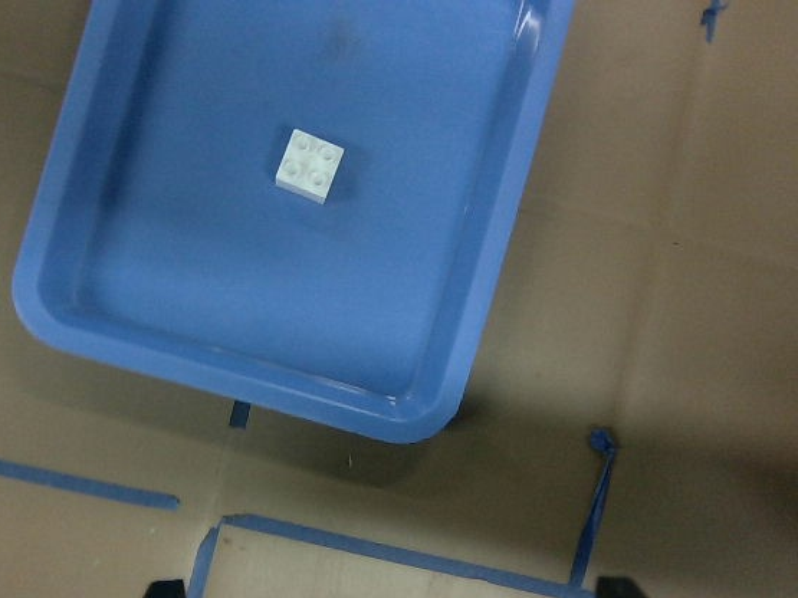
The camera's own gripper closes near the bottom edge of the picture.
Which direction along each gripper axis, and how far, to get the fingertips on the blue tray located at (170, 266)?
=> 11.8 cm left, 8.1 cm up, 25.9 cm forward
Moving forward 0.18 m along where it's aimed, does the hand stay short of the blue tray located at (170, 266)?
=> yes
